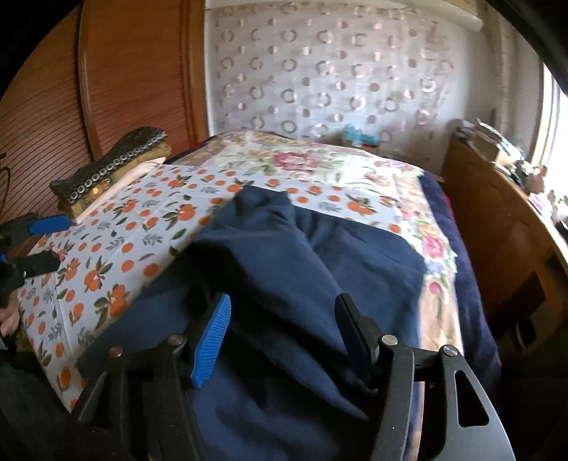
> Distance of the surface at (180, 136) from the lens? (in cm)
114.7 centimetres
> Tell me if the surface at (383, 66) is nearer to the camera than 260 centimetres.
yes
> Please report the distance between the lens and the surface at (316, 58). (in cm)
145.0 centimetres
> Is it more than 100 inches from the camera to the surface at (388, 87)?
no
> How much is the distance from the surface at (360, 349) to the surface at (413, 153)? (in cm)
227.8 centimetres
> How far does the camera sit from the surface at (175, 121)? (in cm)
105.6 centimetres
